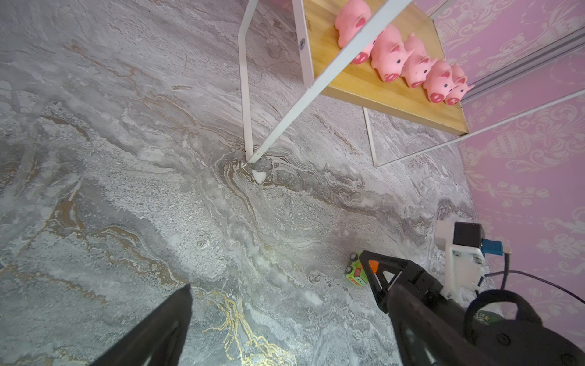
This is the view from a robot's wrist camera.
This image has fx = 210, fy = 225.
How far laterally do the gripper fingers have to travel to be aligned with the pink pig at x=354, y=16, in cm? right 5.2
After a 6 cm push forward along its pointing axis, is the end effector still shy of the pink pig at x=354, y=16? yes
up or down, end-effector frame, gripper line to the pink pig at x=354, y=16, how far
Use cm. up 12.4
